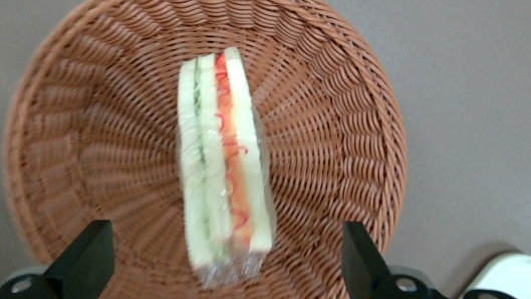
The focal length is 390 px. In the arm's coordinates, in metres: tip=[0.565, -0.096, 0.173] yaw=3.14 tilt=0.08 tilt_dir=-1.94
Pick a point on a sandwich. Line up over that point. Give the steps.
Sandwich: pixel (222, 167)
Spot straight below the gripper: (235, 179)
Offset right in the image ≈ -0.008 m
Offset up in the image ≈ 0.007 m
Image right, in the arm's axes = (cos(yaw), sin(yaw)) = (cos(3.14), sin(3.14)) = (-1.000, 0.002)
Image up, in the arm's axes = (-sin(yaw), cos(yaw)) = (-0.002, -1.000)
Move = offset right * image right + offset up * image up = -0.008 * (-1.000, 0.002) + 0.007 * (-0.002, -1.000) = (0.008, -0.007) m
Target = tip + move = (0.565, -0.096) + (0.008, -0.007) = (0.573, -0.103) m
Distance to move = sqrt(0.008^2 + (-0.007)^2) = 0.011 m
Lined up before moving (within 0.02 m)? 0.011 < 0.02, so yes
